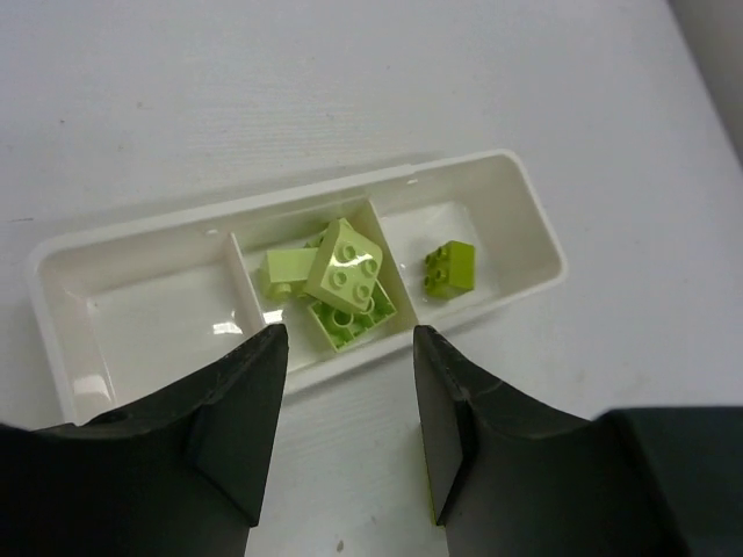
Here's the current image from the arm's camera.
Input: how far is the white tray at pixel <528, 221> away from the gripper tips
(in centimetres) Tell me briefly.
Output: Right now, the white tray at pixel <528, 221> is 20.7 cm from the gripper tips.
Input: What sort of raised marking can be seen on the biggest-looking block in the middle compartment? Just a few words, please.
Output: round raised studs
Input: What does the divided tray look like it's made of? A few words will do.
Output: white plastic
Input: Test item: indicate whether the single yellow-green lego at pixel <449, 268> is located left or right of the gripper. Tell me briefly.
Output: Relative to the gripper, the single yellow-green lego at pixel <449, 268> is on the right.
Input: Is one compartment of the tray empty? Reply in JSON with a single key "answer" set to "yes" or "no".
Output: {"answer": "yes"}
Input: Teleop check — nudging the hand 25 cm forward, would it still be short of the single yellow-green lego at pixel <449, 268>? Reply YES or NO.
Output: NO.
